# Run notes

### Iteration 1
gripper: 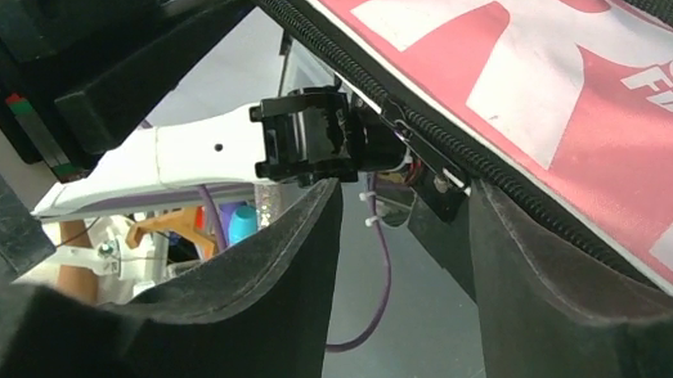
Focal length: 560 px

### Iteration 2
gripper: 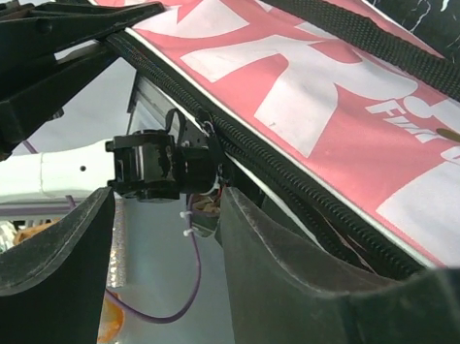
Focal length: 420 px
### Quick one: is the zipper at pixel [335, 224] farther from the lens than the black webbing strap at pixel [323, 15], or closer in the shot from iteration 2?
Closer.

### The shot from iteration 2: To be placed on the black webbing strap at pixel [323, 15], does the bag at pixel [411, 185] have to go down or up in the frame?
Up.

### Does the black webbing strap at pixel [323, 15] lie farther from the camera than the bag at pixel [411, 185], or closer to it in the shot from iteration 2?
Farther.

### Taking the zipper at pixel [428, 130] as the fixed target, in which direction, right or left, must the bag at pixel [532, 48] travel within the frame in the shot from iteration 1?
Left.

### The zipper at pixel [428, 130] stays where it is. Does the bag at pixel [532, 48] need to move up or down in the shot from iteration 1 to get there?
Down.

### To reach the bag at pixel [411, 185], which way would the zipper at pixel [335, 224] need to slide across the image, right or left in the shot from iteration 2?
Right.

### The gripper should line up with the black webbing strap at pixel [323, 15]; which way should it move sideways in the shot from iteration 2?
Right.

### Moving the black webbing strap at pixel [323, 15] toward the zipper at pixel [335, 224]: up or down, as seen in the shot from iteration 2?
Down.

